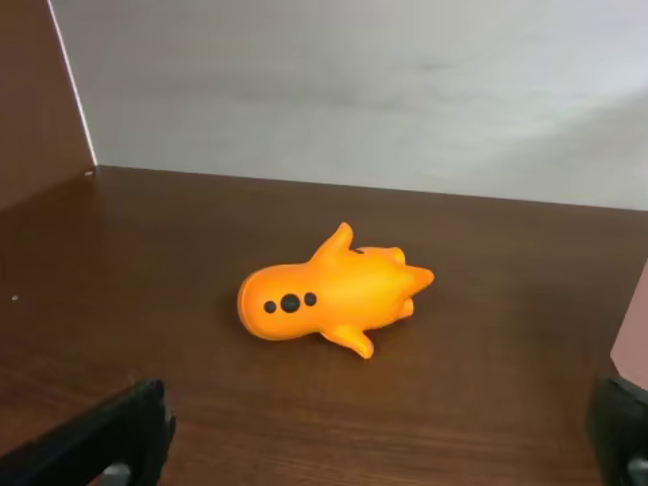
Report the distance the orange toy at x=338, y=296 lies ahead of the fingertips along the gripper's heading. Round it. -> Approx. 0.20 m
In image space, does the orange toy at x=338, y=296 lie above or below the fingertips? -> Above
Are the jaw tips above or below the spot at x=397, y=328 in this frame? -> Below
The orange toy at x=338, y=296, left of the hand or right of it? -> Left
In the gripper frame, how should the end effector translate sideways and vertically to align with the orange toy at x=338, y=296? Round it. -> Left: 0.03 m, then down: 0.10 m
